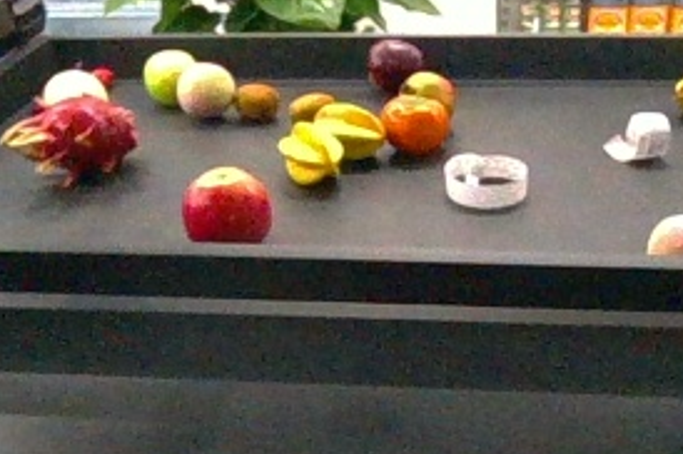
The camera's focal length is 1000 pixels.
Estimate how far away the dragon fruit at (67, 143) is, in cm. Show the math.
Actual span ≈ 13.1 cm
Edges: (29, 156), (133, 121)
Span in the image = √((133 − 29)² + (156 − 121)²) = 110 px
Depth = focal length × actual span ÷ span in the image = 1000 × 13.1 ÷ 110 = 119.1 cm
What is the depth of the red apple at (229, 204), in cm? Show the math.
Actual span ≈ 9.1 cm
Edges: (183, 204), (270, 204)
Span in the image = 270 − 183 = 87 px
Depth = focal length × actual span ÷ span in the image = 1000 × 9.1 ÷ 87 = 104.6 cm
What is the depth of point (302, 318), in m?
0.813
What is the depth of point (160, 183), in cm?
119.6
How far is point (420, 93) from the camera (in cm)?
130.6
